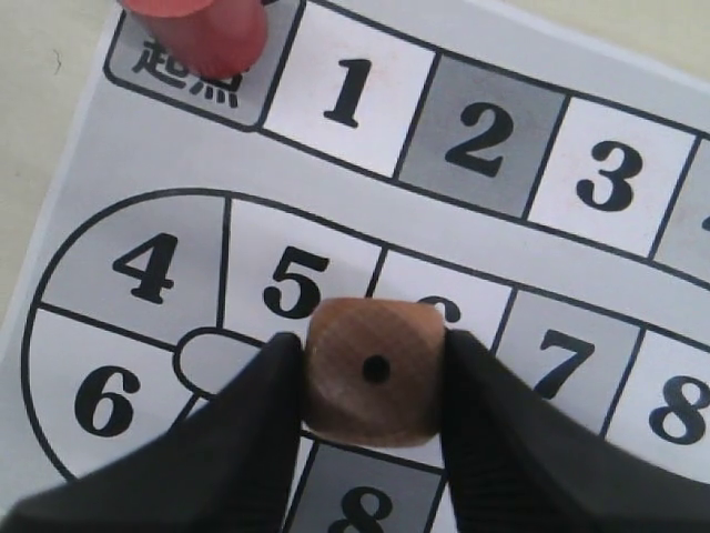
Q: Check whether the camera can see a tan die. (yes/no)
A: yes
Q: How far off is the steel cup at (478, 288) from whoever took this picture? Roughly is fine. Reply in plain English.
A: I don't see a steel cup.
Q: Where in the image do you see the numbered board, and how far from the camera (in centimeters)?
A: (166, 167), 18 cm
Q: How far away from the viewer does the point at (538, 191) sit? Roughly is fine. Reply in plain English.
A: It's 19 cm away.
